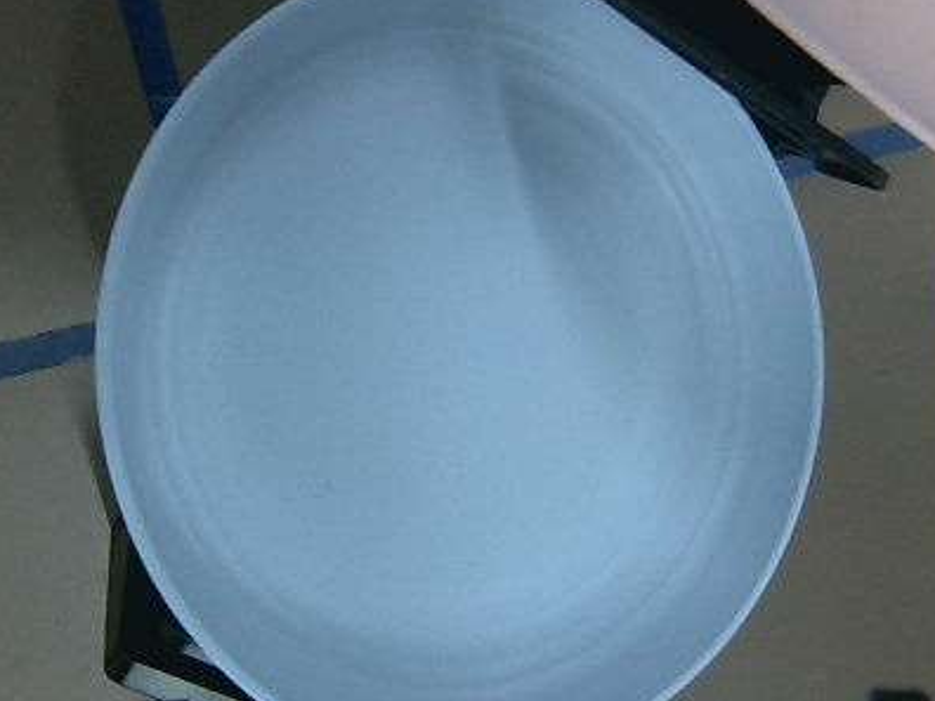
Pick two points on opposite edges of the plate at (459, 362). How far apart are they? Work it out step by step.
Physical size ≈ 20.0 cm
Opposite edges: (151, 147), (759, 591)
Apparent size = √((759 - 151)² + (591 - 147)²) = 753 px
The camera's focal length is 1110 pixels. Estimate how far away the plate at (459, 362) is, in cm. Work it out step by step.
Depth = focal length · physical size / apparent size = 1110 · 20.0 / 753 = 29.5 cm
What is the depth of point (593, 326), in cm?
32.6
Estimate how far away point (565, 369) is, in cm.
32.7
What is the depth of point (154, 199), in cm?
26.1
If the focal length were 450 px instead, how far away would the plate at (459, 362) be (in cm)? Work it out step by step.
Depth = focal length · physical size / apparent size = 450 · 20.0 / 753 = 12.0 cm
